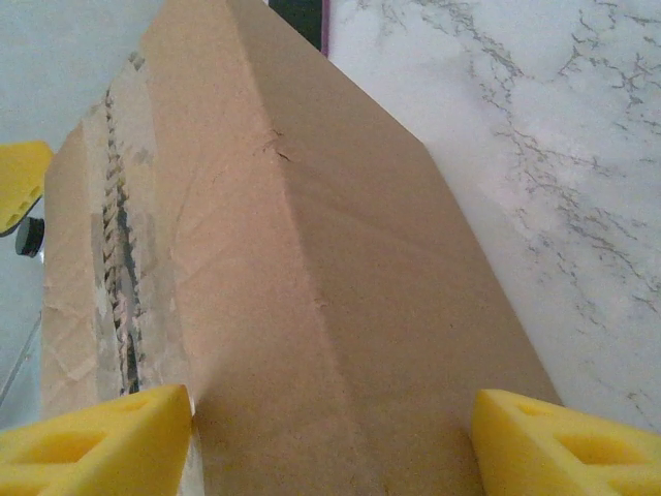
Say the depth of the spot at (616,441). Answer: 7.1 centimeters
Camera distance of the spot at (231,200)? Answer: 10.3 centimeters
Which is nearer to the camera, would you say: the spot at (602,329) or the spot at (328,117)? Answer: the spot at (328,117)
How far from the camera would you say the spot at (90,36) is? Answer: 48.4 centimeters
